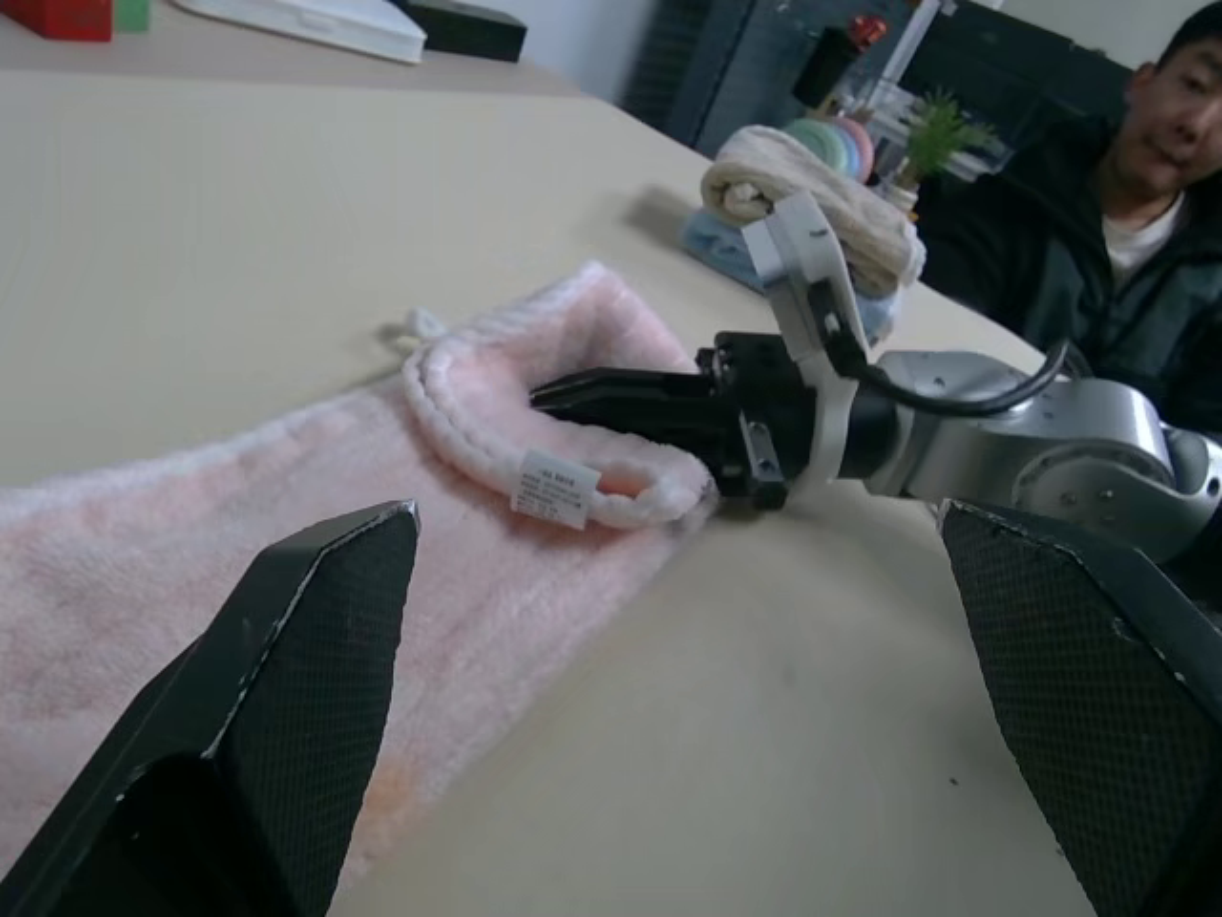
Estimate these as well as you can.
[request] I'd like to know the width of the white label. Report lengths in meters. Just the number.
[reply] 0.022
[request] Work out how far the blue towel at 711,239 is from the camera's viewpoint. Report lengths in meters. Just the number.
[reply] 0.543
